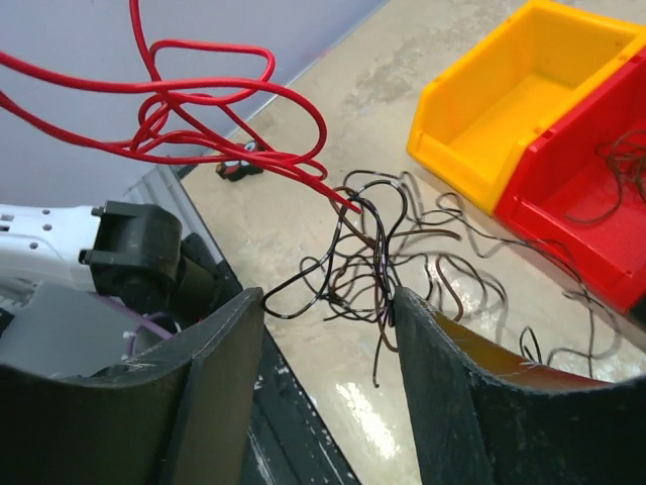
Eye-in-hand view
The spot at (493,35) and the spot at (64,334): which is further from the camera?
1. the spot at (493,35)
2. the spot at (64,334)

2. the spot at (64,334)

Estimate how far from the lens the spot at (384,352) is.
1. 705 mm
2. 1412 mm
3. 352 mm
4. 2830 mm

3. 352 mm

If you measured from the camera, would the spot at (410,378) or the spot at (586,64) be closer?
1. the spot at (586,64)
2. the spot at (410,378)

2. the spot at (410,378)

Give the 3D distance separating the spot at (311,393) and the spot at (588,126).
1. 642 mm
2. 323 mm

2. 323 mm

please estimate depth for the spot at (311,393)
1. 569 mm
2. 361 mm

2. 361 mm

